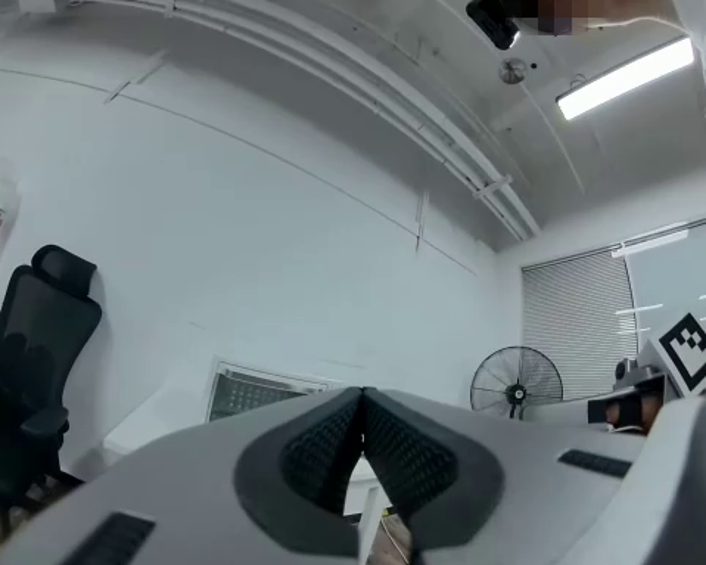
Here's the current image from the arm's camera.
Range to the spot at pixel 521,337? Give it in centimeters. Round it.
187 cm
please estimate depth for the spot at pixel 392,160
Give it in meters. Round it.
1.84 m
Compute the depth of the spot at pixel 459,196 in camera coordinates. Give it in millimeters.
2296 mm
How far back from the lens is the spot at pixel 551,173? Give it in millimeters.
2035 mm
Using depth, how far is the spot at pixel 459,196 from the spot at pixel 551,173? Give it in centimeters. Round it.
135 cm
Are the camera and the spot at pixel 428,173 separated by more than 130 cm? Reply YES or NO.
YES
